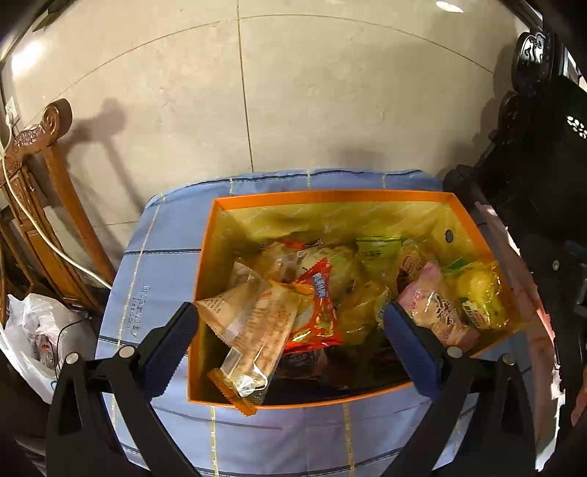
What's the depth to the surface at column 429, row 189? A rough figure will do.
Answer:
397 mm
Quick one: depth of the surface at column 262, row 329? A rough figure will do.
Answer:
146 mm
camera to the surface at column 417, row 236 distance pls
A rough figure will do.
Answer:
318 mm
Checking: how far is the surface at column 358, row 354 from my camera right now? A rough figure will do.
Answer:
183 mm
